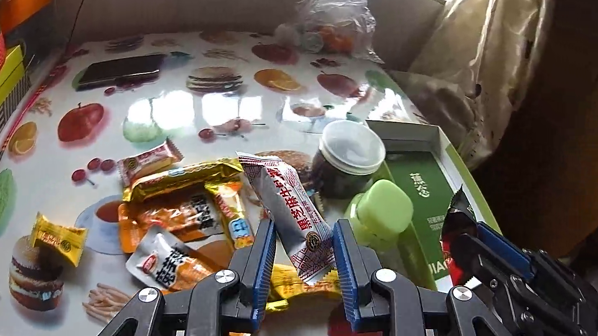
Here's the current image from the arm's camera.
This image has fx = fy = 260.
Q1. In the wrist camera's frame, what's the left/right, up/down and forward/back translation from the jar at (347, 161) to the green-capped bottle at (381, 211)?
A1. 23mm to the right; 42mm down; 36mm back

Q2. Would a robot that picked up the jar and carried it to the grey packet need to move it farther from the camera or closer to the camera?
A2. closer

Q3. The green-capped bottle is where the phone has to end up. Which way does it move, left or right?
A3. right

Q4. which way does the grey packet need to move to get to the phone? left or right?
A4. left

Q5. Looking at the grey packet, would the phone have to come closer to the camera or go farther from it to end up there?
A5. closer

Q6. With an aperture of 50mm, is the gripper wide enough for the grey packet? Yes or no?
A6. yes

Q7. Going by the picture alone, is the phone up or down from the jar? One word.
A7. up

Q8. Compared with the grey packet, is the phone down or up in the picture?
A8. up

